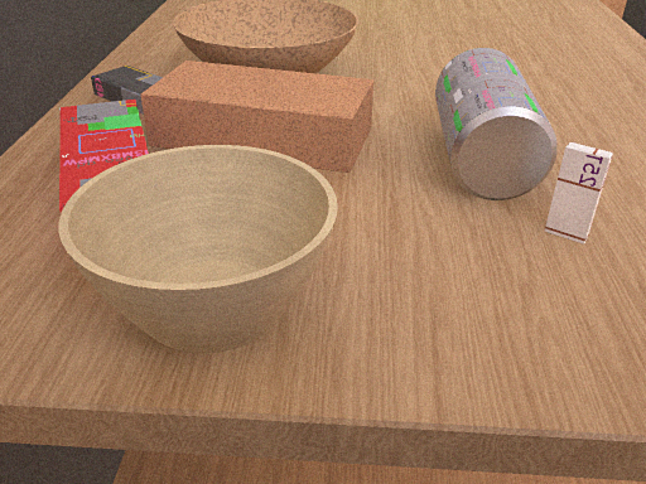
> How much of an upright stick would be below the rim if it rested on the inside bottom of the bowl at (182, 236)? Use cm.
6
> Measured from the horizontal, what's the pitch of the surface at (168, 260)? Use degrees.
60
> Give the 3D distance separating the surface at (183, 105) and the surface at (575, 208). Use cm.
27
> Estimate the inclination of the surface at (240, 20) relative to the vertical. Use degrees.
38
